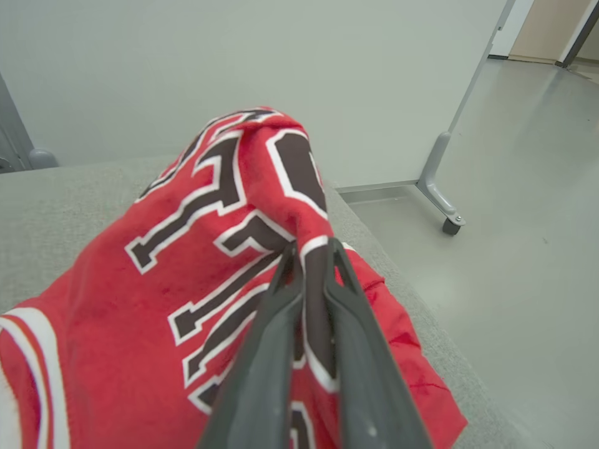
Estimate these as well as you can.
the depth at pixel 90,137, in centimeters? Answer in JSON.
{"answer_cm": 57.8}

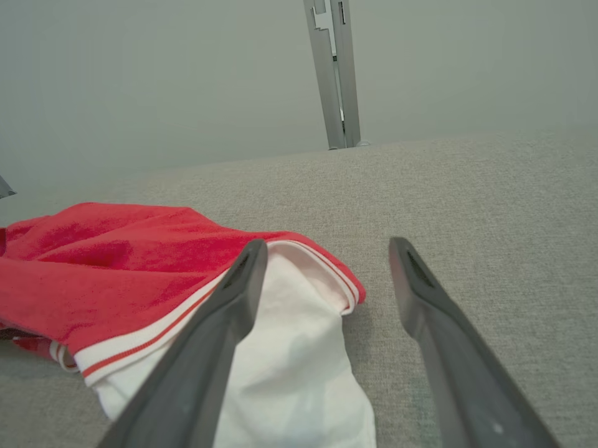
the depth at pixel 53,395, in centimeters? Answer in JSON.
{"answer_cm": 18.5}

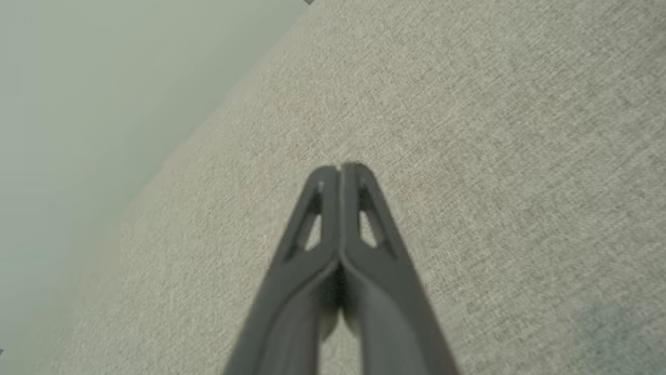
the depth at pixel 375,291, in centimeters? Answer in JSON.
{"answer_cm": 7.4}

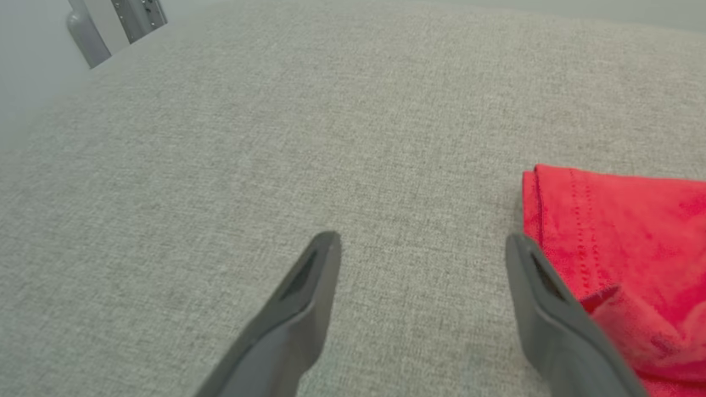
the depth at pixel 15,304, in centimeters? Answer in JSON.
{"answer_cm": 16.5}

